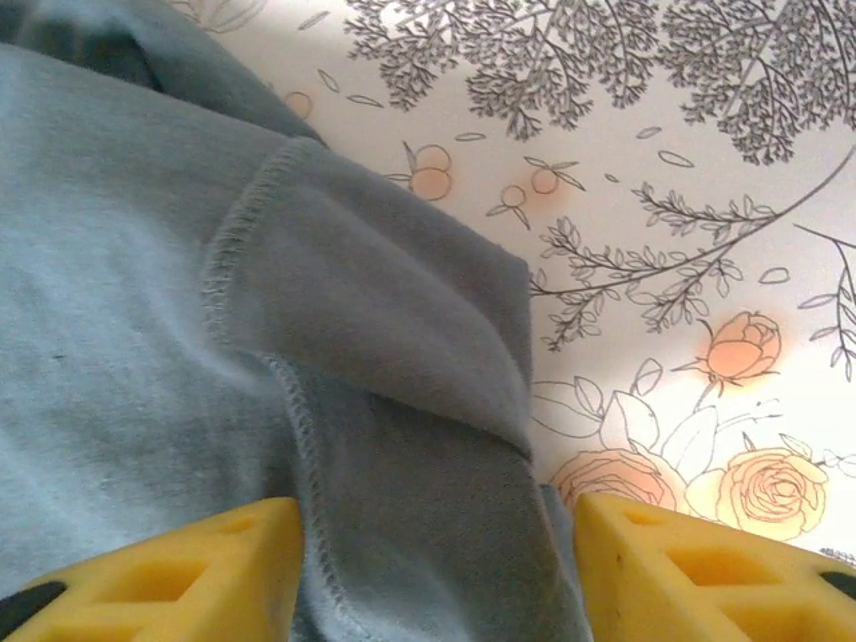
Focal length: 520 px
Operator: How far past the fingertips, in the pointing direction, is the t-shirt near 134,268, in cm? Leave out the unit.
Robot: 1.9
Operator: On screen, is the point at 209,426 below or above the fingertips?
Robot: above
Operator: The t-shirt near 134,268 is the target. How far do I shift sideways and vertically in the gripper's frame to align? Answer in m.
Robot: 0.054 left and 0.041 up
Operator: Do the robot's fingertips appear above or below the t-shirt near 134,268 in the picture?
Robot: below
